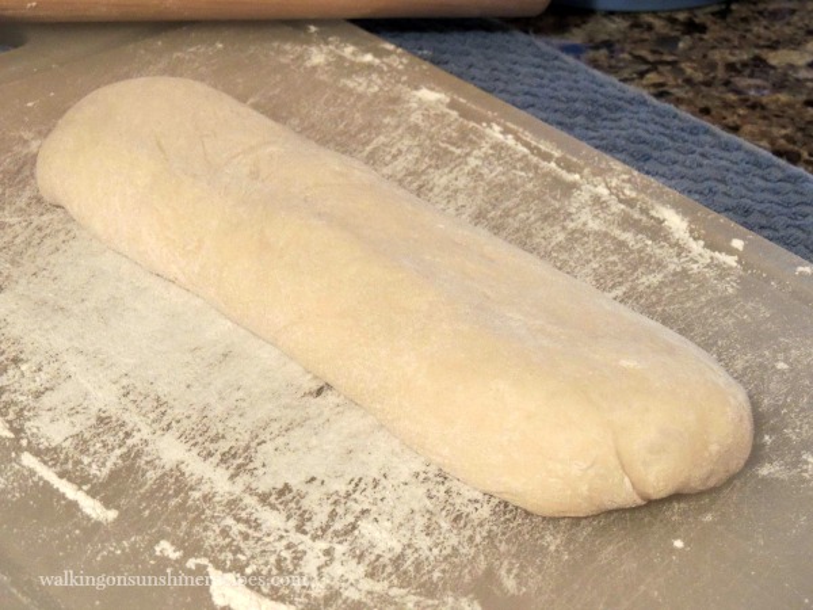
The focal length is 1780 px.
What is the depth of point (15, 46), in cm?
87.7
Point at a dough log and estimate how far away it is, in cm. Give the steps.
Location: (400, 305)
Opposite edges: (64, 121), (725, 479)
Span in pixels = sqrt((725 - 64)^2 + (479 - 121)^2) = 752 px
Physical span ≈ 29.0 cm
Distance from the camera = focal length * physical span / span in pixels = 1780 * 29.0 / 752 = 68.6 cm
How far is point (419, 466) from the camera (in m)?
0.678
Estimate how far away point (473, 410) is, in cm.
65.2
